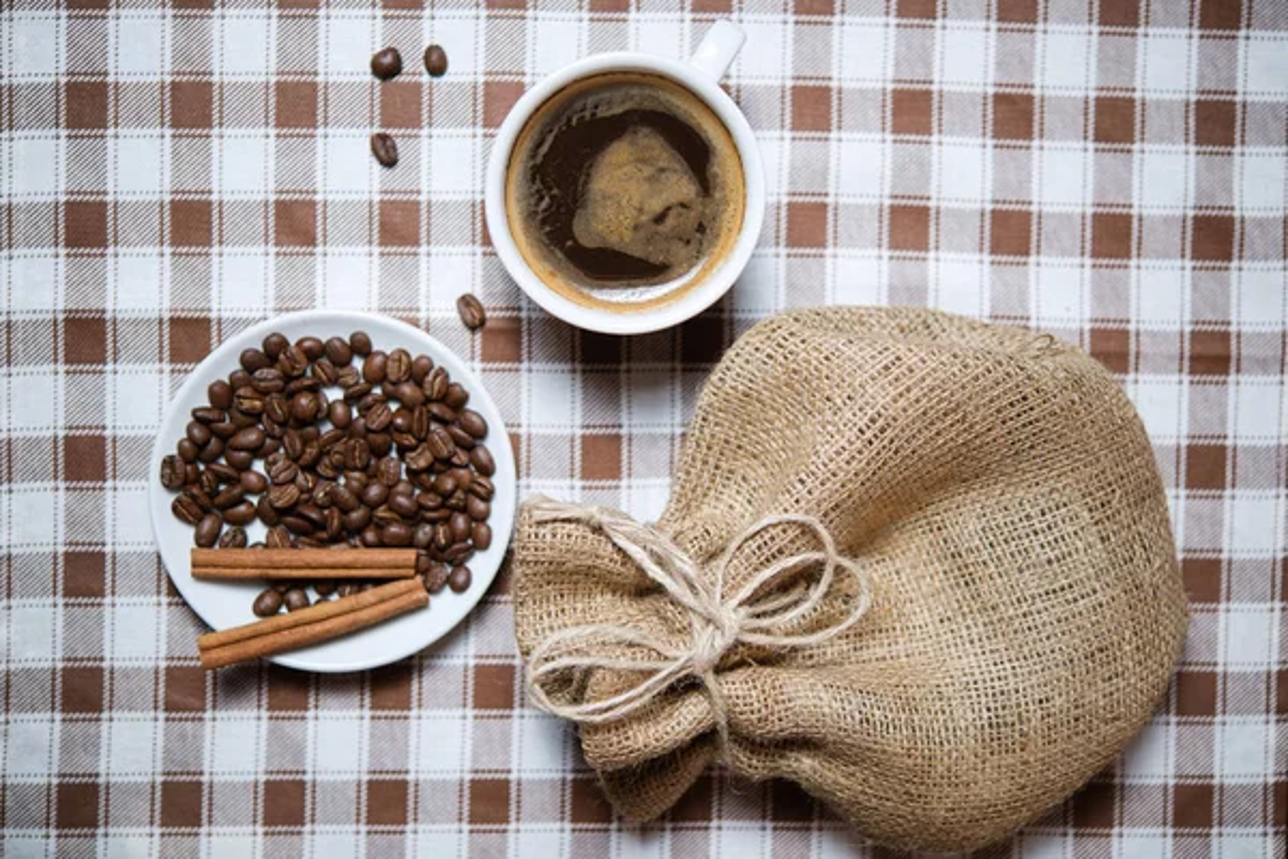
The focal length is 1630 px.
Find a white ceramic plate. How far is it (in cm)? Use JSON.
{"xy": [237, 593], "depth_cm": 56.4}
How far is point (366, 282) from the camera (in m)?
0.57
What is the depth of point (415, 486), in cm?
56.5
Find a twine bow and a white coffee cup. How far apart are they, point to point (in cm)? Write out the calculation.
Twine bow: at (698, 604), depth ~ 50.2 cm
White coffee cup: at (722, 108), depth ~ 51.8 cm
Offset across the image ~ 15.6 cm
Depth offset = 51.8 - 50.2 = 1.6 cm
Total distance = sqrt(offset across the image**2 + depth offset**2) = sqrt(15.6**2 + 1.6**2) = 15.7 cm
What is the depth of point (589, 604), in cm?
53.0
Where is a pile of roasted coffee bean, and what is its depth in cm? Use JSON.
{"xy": [338, 460], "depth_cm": 56.2}
